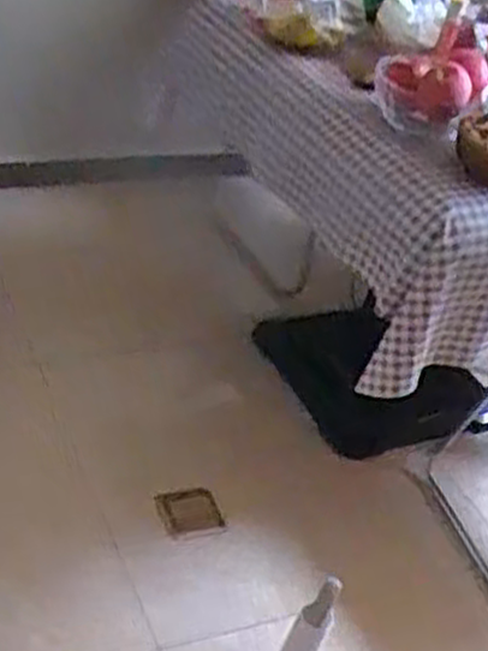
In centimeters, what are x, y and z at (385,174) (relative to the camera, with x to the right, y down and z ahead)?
(25.9, -27.6, 172.8)

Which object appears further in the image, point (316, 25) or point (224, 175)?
point (224, 175)

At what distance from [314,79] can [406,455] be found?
92.7cm

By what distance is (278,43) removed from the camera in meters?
1.86

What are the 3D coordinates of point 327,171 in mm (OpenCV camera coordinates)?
(185, -344, 2089)

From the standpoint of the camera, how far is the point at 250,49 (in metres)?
1.89

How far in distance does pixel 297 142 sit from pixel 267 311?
575 millimetres

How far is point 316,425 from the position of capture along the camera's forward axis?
7.500 feet

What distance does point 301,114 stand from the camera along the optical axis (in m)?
2.09

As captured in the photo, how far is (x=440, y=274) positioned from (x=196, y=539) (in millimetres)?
817

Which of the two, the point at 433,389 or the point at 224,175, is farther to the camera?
the point at 224,175

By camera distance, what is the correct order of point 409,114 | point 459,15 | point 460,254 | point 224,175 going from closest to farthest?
point 460,254, point 409,114, point 459,15, point 224,175

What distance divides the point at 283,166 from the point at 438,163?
0.69 m

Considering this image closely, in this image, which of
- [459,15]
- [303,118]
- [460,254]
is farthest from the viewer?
[303,118]

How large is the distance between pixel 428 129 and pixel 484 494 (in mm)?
1008

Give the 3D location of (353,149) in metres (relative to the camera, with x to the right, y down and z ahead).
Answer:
(0.230, -0.370, 1.978)

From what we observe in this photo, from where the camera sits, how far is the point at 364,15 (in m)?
1.88

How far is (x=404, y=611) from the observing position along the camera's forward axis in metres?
2.12

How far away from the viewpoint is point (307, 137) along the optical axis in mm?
2137

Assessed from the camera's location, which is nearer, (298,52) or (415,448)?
(298,52)

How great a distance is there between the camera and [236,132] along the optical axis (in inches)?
84.13

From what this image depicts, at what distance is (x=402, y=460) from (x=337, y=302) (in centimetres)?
47.8

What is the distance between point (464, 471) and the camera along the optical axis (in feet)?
7.33
